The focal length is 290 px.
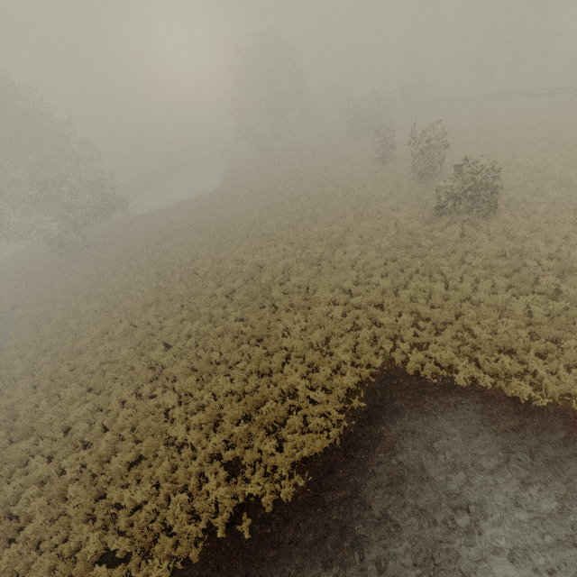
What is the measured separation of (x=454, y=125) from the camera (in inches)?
1105

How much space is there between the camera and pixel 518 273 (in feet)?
36.4

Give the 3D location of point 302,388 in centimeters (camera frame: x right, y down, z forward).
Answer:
(49, 350, 1014)

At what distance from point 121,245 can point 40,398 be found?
21347 millimetres

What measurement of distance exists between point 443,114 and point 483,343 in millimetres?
34930

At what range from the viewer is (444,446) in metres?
7.87

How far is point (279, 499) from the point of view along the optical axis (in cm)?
797

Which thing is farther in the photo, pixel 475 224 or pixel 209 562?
pixel 475 224

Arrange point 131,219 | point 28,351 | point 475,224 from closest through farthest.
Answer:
point 475,224, point 28,351, point 131,219

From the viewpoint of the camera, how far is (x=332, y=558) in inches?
265

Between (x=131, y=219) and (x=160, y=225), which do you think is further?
(x=131, y=219)

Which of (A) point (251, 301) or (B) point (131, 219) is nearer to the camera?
(A) point (251, 301)

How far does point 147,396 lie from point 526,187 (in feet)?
71.0

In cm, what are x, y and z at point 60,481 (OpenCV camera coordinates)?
(-781, 664, 990)

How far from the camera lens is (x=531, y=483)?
267 inches

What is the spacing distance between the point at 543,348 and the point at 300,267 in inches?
419

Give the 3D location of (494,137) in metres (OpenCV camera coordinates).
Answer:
(16.99, -12.46, 23.80)

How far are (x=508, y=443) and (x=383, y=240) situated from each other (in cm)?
1113

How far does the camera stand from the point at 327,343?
38.9 feet

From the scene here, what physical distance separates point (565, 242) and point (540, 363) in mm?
6845

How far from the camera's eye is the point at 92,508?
30.0 ft

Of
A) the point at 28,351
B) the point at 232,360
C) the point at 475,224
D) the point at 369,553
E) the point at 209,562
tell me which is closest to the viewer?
the point at 369,553

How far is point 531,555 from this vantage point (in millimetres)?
5953
